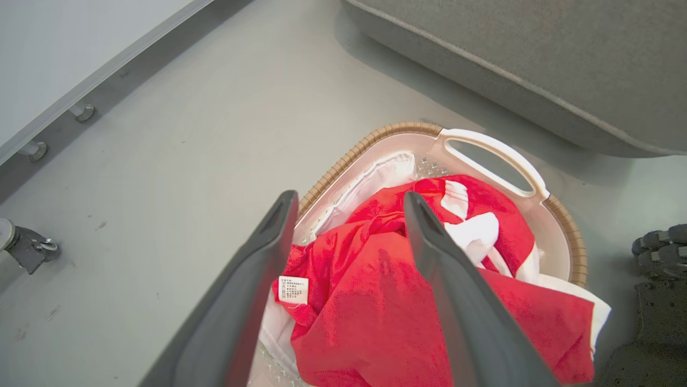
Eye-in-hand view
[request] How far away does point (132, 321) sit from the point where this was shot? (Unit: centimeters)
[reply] 34.3 cm
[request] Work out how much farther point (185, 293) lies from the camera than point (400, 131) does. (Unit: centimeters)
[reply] 8.4 cm
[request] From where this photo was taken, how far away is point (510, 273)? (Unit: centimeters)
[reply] 22.9 cm
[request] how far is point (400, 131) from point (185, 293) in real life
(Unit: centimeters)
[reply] 35.8 cm
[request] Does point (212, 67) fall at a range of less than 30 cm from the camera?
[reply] No
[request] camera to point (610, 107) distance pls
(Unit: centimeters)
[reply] 29.4 cm
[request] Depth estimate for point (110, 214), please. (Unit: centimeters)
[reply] 39.7 cm
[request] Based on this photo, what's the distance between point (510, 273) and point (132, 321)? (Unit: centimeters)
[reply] 46.8 cm
